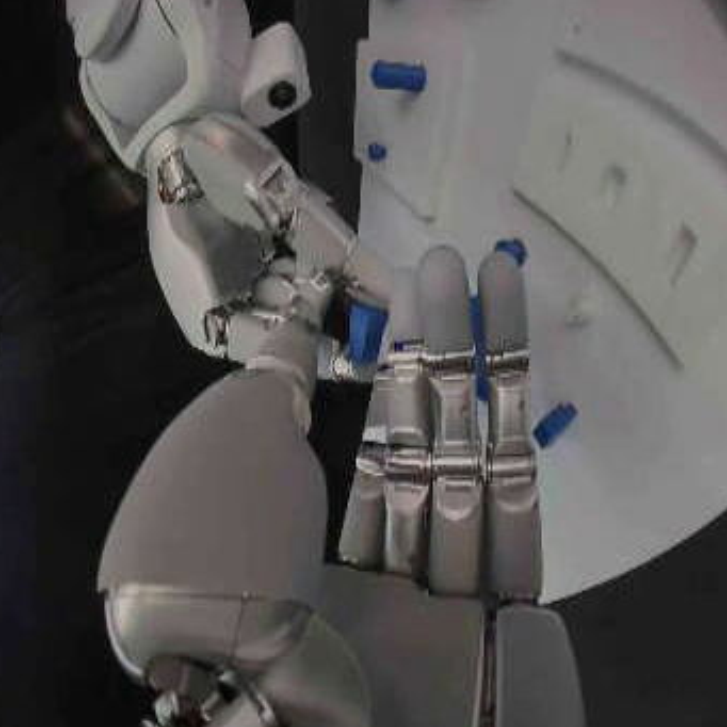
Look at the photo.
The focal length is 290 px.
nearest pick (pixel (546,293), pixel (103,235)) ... Pixel (546,293).
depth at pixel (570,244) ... 127 mm.
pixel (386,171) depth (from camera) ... 252 mm.
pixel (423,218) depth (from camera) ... 242 mm.
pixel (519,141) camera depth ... 135 mm.
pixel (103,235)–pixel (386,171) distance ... 1452 mm.
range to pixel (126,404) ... 660 mm.
